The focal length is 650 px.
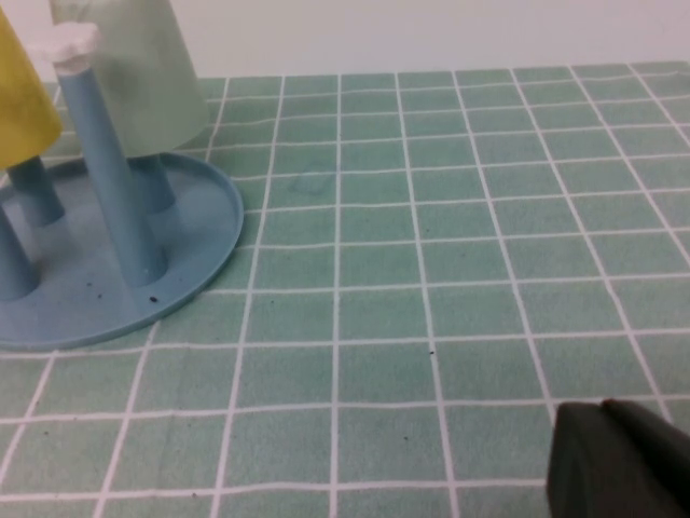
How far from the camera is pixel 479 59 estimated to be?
0.50 m

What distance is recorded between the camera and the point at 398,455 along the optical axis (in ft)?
0.85

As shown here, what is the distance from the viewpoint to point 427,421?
27.0 cm

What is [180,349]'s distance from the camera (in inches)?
12.04

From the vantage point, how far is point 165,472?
10.20 inches

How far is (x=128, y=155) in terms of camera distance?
13.18 inches

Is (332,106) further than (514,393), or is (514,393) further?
(332,106)

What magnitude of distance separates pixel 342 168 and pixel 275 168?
4.3 centimetres

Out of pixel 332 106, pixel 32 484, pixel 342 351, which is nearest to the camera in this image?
pixel 32 484

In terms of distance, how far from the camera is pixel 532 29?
486mm

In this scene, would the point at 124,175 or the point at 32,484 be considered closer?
the point at 32,484

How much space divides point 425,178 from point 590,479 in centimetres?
32.4

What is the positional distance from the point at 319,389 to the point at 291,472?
1.61 inches

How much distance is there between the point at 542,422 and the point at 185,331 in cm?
16.6

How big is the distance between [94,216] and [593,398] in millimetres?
286

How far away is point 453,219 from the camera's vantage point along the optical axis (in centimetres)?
37.0

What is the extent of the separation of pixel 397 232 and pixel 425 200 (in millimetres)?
35

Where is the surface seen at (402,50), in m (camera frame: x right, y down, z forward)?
(0.050, -0.165, 0.497)

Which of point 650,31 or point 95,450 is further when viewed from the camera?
point 650,31

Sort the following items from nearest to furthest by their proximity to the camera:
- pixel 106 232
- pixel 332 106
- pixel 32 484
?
1. pixel 32 484
2. pixel 106 232
3. pixel 332 106

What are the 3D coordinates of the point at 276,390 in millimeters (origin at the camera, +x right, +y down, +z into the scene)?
(-26, 54, 286)

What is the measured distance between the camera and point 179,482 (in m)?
0.26

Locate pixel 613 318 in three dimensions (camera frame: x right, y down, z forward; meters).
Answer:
(0.131, 0.024, 0.309)
